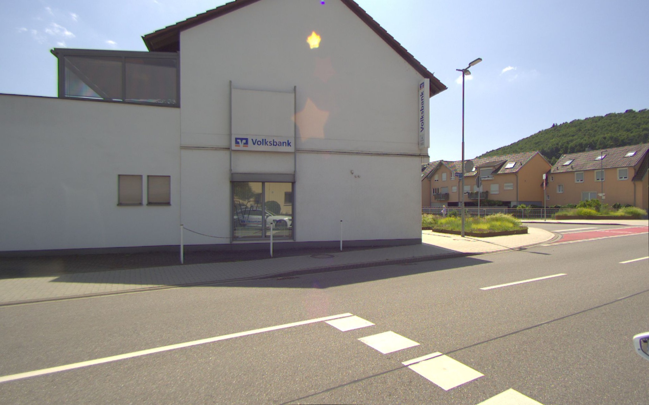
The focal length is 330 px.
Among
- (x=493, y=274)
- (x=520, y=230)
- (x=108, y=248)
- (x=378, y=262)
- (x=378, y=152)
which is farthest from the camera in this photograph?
(x=520, y=230)

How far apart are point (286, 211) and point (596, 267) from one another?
9.18 metres

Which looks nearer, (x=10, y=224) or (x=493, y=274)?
(x=493, y=274)

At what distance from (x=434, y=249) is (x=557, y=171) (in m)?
52.3

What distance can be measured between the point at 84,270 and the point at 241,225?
465cm

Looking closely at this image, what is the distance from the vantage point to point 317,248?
451 inches

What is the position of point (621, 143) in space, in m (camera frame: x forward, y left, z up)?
(47.30, -41.80, 8.38)

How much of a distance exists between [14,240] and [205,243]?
518 cm

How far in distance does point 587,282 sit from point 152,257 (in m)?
10.5

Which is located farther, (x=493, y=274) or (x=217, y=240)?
(x=217, y=240)

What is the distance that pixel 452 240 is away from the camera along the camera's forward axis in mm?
13252

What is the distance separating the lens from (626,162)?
142ft

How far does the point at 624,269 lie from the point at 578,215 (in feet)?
96.0

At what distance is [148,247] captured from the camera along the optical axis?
10.5 meters

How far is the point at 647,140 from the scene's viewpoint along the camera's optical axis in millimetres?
44343

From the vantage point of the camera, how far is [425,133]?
12462mm

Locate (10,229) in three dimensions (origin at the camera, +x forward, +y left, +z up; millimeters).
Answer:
(9519, 9051, -670)

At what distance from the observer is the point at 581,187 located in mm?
48421

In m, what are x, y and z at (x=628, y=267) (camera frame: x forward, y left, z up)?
(8.05, -7.30, -1.45)

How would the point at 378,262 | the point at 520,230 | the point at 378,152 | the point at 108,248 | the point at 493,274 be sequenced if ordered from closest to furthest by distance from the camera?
the point at 493,274 < the point at 378,262 < the point at 108,248 < the point at 378,152 < the point at 520,230

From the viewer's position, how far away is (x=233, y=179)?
36.7 feet

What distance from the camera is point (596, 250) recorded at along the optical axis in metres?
11.0

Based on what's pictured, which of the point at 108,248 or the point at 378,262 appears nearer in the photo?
the point at 378,262
